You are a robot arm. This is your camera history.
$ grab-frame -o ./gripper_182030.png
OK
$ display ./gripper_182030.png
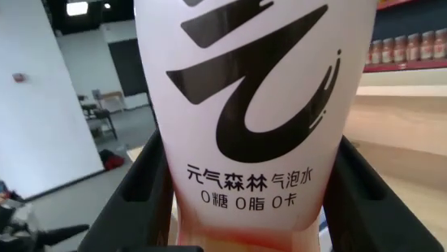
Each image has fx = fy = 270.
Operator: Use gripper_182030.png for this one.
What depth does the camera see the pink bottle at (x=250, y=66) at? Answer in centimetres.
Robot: 6.1 centimeters.
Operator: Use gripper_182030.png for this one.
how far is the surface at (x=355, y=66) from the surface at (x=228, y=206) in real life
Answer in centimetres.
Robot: 5.3 centimeters.
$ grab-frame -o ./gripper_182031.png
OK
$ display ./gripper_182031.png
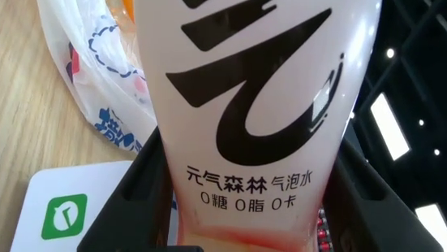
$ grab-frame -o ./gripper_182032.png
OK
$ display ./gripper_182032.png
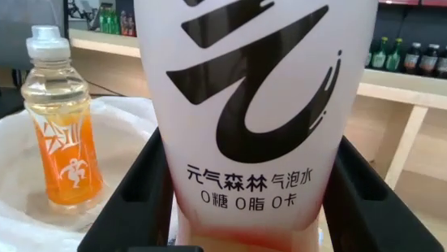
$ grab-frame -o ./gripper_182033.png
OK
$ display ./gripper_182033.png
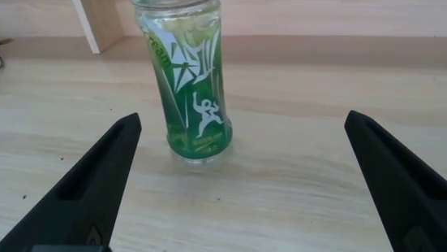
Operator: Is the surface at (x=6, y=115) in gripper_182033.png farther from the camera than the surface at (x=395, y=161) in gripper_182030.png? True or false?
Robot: False.
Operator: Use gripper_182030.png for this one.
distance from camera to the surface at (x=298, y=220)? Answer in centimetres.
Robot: 8.7 centimeters.
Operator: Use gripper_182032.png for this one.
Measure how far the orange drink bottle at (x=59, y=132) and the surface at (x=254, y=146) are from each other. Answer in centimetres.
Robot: 31.5 centimeters.
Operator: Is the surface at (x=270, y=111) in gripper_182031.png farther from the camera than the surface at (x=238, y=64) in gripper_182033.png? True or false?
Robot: False.
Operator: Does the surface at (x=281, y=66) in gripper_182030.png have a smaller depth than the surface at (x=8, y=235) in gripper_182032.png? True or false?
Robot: True.
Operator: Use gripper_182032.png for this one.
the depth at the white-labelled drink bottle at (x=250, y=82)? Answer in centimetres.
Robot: 6.3 centimeters.
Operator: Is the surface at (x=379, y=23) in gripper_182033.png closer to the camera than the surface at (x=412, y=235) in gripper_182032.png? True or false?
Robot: False.
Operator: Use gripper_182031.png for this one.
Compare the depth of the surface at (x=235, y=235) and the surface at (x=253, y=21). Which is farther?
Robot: The surface at (x=235, y=235).
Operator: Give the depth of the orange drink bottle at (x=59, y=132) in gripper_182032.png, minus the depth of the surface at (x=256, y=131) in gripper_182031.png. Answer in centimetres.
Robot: 24.4 centimeters.
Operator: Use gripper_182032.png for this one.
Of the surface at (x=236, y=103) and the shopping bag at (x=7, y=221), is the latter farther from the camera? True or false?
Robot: True.
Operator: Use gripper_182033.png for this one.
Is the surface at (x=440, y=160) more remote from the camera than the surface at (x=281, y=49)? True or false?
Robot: False.
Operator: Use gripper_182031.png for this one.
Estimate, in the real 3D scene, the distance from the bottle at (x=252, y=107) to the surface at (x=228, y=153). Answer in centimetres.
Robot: 1.5 centimeters.
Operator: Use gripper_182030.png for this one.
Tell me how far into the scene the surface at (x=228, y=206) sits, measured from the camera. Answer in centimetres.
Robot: 8.2 centimeters.
